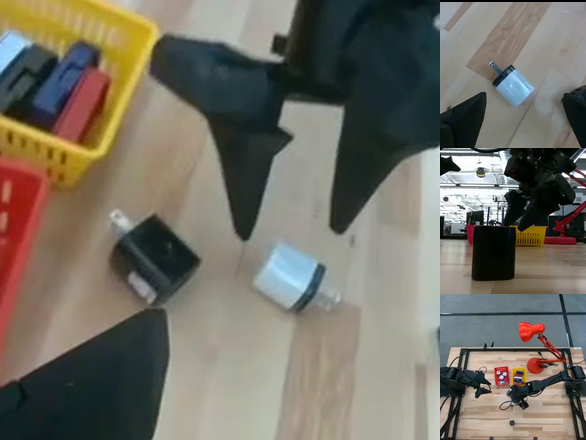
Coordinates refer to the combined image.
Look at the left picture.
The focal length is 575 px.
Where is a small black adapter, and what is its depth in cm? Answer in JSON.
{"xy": [154, 257], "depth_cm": 30.6}
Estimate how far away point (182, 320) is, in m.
0.329
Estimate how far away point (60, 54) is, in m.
0.367
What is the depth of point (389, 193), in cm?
45.2
